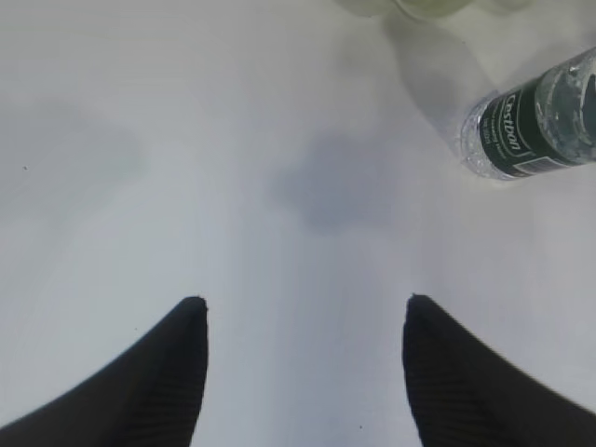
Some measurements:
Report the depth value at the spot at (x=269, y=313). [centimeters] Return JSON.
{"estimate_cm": 28.6}

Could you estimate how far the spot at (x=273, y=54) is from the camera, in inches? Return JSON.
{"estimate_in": 11.8}

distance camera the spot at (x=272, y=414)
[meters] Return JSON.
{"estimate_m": 0.281}

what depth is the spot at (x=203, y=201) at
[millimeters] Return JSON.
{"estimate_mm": 284}

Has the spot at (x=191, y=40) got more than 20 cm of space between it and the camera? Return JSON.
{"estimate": true}

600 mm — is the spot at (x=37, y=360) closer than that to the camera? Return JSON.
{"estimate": true}

